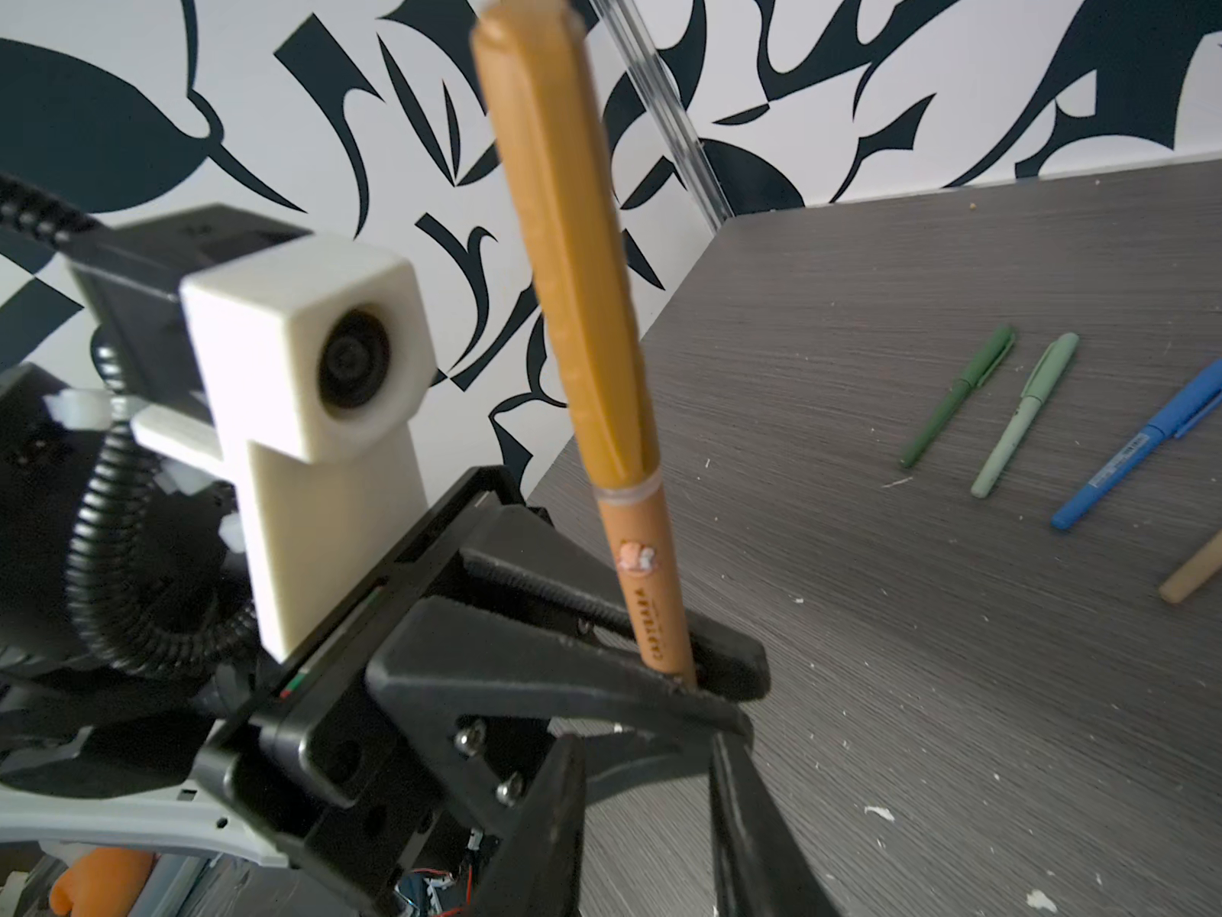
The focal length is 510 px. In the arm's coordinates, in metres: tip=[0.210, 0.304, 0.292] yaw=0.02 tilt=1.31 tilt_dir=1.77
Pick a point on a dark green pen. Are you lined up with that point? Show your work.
Dark green pen: pixel (990, 354)
Where the gripper would land if lowered straight down: (954, 916)
Error right in the image ≈ 0.158 m
Error up in the image ≈ 0.313 m
Image right, in the arm's axes = (cos(yaw), sin(yaw)) = (cos(0.02), sin(0.02)) = (1.000, 0.020)
Image up, in the arm's axes = (-sin(yaw), cos(yaw)) = (-0.020, 1.000)
Move = error right · image right + error up · image up = 0.158 · (1.000, 0.020) + 0.313 · (-0.020, 1.000) = (0.152, 0.316) m
New position = tip + move = (0.210, 0.304) + (0.152, 0.316) = (0.362, 0.620) m
Distance to move = √(0.152² + 0.316²) = 0.351 m
Lined up (within 0.02 m)? 0.351 ≥ 0.02, so no
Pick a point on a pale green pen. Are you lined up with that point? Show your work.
Pale green pen: pixel (1052, 364)
Where the gripper would land if lowered straight down: (954, 916)
Error right in the image ≈ 0.184 m
Error up in the image ≈ 0.278 m
Image right, in the arm's axes = (cos(yaw), sin(yaw)) = (cos(0.02), sin(0.02)) = (1.000, 0.020)
Image up, in the arm's axes = (-sin(yaw), cos(yaw)) = (-0.020, 1.000)
Move = error right · image right + error up · image up = 0.184 · (1.000, 0.020) + 0.278 · (-0.020, 1.000) = (0.178, 0.282) m
New position = tip + move = (0.210, 0.304) + (0.178, 0.282) = (0.388, 0.586) m
Distance to move = √(0.178² + 0.282²) = 0.333 m
Lined up (within 0.02 m)? 0.333 ≥ 0.02, so no
